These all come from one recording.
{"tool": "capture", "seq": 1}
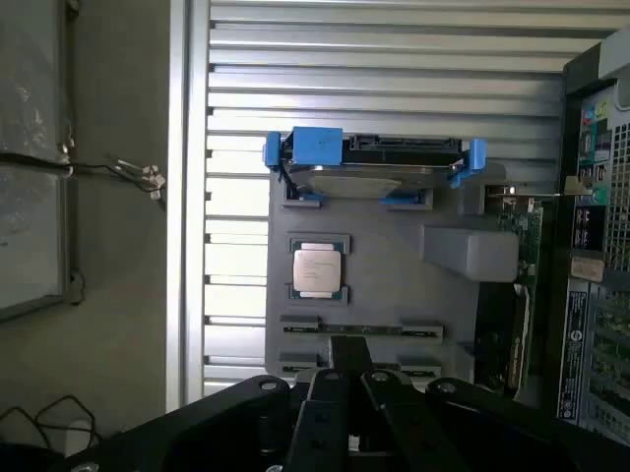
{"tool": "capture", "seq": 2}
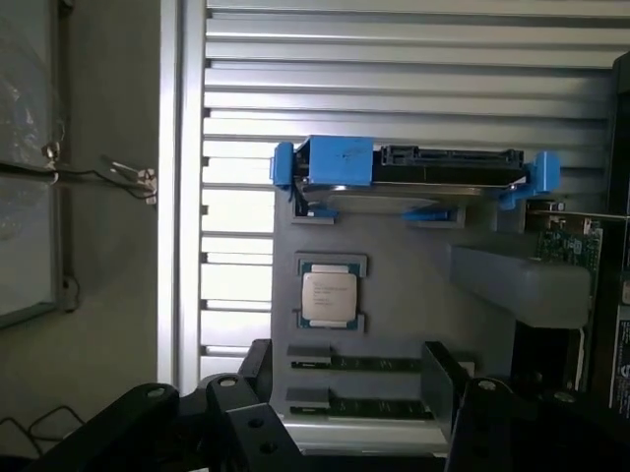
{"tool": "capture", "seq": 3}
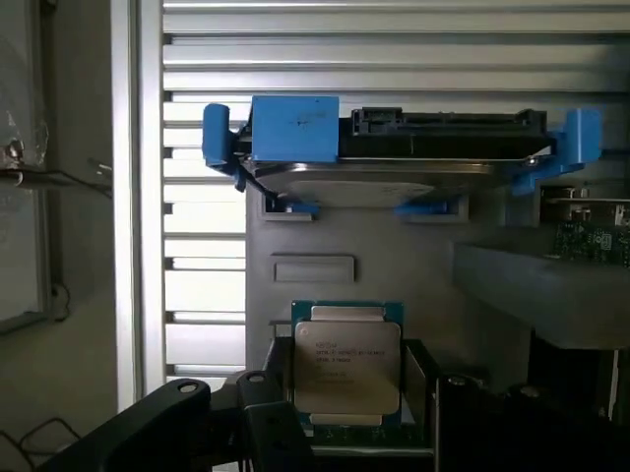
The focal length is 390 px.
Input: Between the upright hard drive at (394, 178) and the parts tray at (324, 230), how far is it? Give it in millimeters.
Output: 129mm
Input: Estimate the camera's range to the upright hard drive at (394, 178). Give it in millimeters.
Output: 141mm
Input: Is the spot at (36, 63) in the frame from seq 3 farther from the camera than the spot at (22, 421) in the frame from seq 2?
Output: no
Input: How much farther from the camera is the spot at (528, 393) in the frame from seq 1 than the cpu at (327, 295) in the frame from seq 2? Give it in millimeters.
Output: 68mm
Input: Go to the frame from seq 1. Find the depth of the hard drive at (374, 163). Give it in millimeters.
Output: 209mm
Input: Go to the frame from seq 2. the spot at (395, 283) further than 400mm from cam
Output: no
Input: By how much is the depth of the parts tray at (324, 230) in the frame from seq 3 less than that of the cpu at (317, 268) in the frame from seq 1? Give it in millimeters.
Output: 79mm
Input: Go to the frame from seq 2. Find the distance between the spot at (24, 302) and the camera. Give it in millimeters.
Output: 1015mm
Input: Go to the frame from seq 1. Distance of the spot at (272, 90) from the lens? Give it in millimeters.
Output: 362mm
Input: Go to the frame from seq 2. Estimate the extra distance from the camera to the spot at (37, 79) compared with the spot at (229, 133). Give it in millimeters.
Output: 679mm
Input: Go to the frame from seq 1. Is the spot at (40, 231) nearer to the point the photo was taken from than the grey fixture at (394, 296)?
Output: no
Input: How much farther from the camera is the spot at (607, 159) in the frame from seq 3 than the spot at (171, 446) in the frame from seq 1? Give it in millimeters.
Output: 191mm
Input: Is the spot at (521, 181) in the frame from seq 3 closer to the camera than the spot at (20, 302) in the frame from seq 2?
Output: yes
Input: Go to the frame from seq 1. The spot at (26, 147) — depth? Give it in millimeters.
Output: 1003mm
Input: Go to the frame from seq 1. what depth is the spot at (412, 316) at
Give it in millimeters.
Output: 360mm
